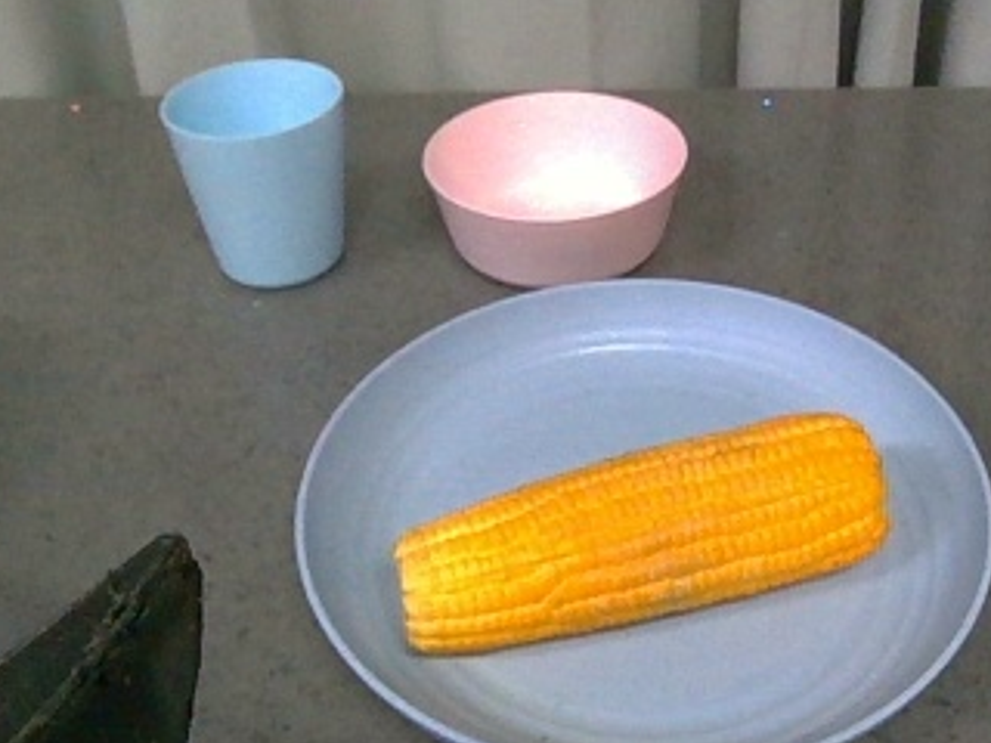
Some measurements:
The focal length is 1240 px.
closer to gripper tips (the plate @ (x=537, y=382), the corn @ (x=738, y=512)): The corn.
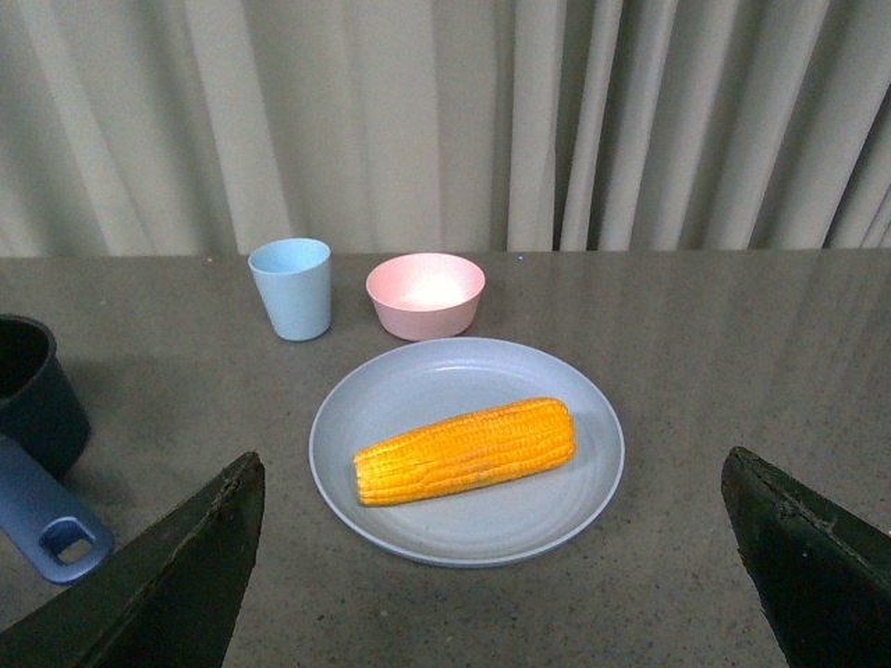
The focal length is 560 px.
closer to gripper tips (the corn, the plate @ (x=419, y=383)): The corn.
